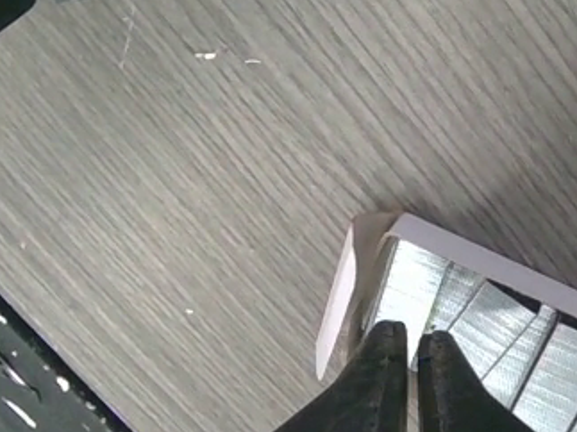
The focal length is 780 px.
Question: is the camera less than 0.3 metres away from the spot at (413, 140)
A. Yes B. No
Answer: A

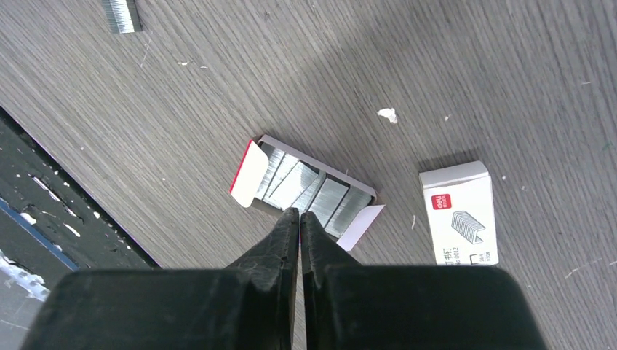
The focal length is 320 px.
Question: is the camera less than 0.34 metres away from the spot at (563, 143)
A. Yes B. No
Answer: A

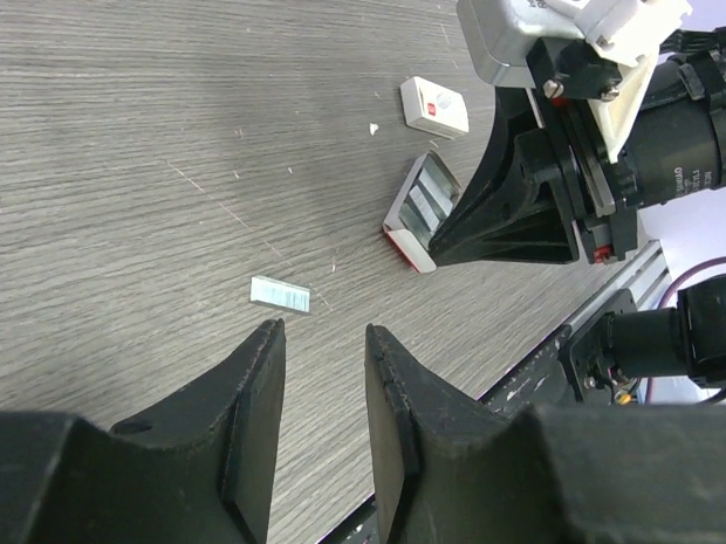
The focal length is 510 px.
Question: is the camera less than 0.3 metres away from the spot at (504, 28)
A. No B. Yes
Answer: B

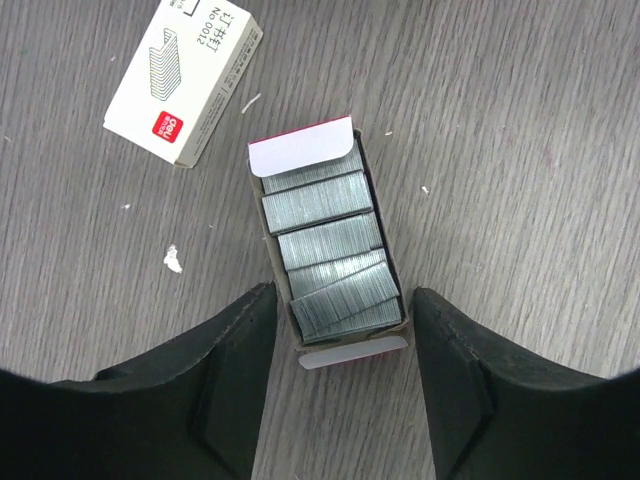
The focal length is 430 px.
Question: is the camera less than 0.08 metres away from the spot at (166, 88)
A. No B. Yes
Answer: A

